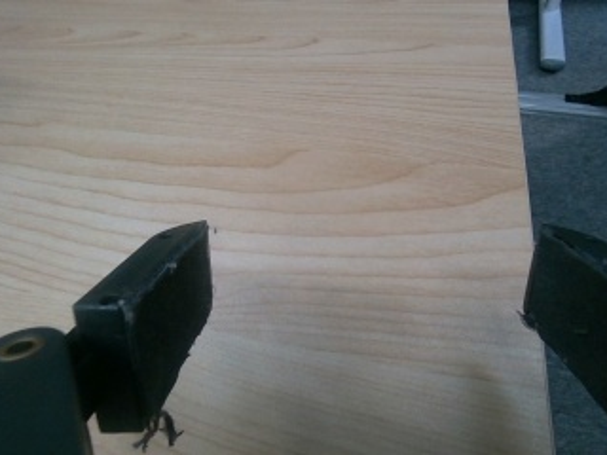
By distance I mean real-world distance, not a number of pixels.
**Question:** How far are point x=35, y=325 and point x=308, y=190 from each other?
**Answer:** 10.3 centimeters

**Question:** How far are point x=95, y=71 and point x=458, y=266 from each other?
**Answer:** 22.5 centimeters

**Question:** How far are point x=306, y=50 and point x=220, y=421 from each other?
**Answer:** 19.8 centimeters

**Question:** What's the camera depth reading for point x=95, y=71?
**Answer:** 24.0 centimeters

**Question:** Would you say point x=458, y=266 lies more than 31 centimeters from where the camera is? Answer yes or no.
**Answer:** no

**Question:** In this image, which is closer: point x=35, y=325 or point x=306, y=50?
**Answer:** point x=35, y=325

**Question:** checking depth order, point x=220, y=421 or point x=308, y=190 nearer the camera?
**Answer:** point x=220, y=421

